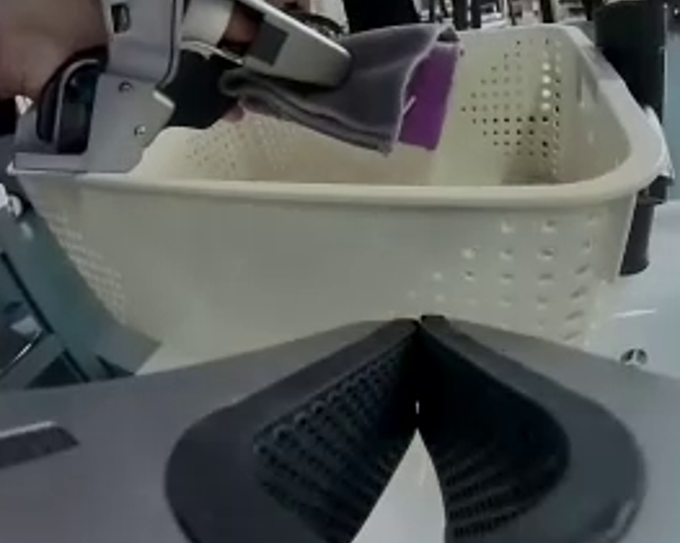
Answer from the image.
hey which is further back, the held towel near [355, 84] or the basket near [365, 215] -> the held towel
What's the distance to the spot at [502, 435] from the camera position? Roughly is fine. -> approximately 82mm
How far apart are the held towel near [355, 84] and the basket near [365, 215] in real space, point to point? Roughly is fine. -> approximately 131mm
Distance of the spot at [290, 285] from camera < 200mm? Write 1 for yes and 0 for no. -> 1
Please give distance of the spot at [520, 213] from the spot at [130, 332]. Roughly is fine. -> approximately 290mm
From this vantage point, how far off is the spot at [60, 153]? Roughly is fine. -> approximately 170mm
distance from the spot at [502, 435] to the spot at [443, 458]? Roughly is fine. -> approximately 33mm
